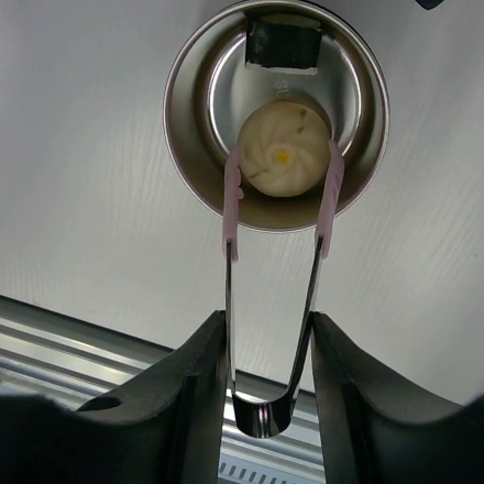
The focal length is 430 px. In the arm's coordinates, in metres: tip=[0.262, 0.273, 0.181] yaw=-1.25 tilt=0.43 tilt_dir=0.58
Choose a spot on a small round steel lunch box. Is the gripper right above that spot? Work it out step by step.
Small round steel lunch box: pixel (183, 97)
Spot straight below the gripper: (296, 209)
Gap right in the image ≈ -0.063 m
Gap up in the image ≈ 0.063 m
Image right, in the arm's axes = (cos(yaw), sin(yaw)) = (cos(-1.25), sin(-1.25)) = (0.315, -0.949)
Image up, in the arm's axes = (-sin(yaw), cos(yaw)) = (0.949, 0.315)
Move = gap right × image right + gap up × image up = -0.063 × (0.315, -0.949) + 0.063 × (0.949, 0.315) = (0.040, 0.080) m
Goal = tip + move = (0.262, 0.273) + (0.040, 0.080) = (0.302, 0.353) m
Length of the move = √(0.040² + 0.080²) = 0.089 m
Lined up (within 0.02 m)? 0.089 ≥ 0.02, so no
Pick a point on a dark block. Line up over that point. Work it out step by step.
Dark block: pixel (282, 44)
Spot straight below the gripper: (296, 209)
Gap right in the image ≈ -0.008 m
Gap up in the image ≈ 0.089 m
Image right, in the arm's axes = (cos(yaw), sin(yaw)) = (cos(-1.25), sin(-1.25)) = (0.315, -0.949)
Image up, in the arm's axes = (-sin(yaw), cos(yaw)) = (0.949, 0.315)
Move = gap right × image right + gap up × image up = -0.008 × (0.315, -0.949) + 0.089 × (0.949, 0.315) = (0.082, 0.036) m
Goal = tip + move = (0.262, 0.273) + (0.082, 0.036) = (0.344, 0.309) m
Length of the move = √(0.082² + 0.036²) = 0.090 m
Lined up already (within 0.02 m)? 0.090 ≥ 0.02, so no
